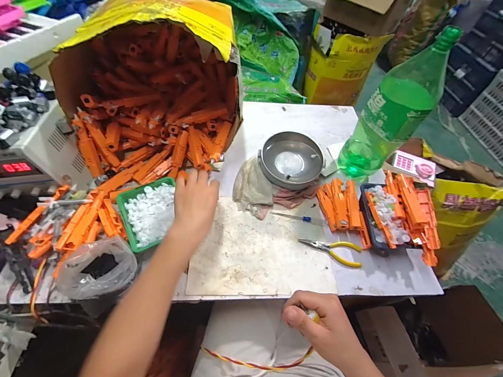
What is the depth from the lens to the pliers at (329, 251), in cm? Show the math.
Edges: (300, 239), (358, 267)
Physical size across the view ≈ 13.7 cm
Size in the image = √((358 − 300)² + (267 − 239)²) = 64 px
Focal length ≈ 220 px
Distance from the camera = focal length × physical size ÷ size in the image = 220 × 13.7 ÷ 64 = 47.1 cm
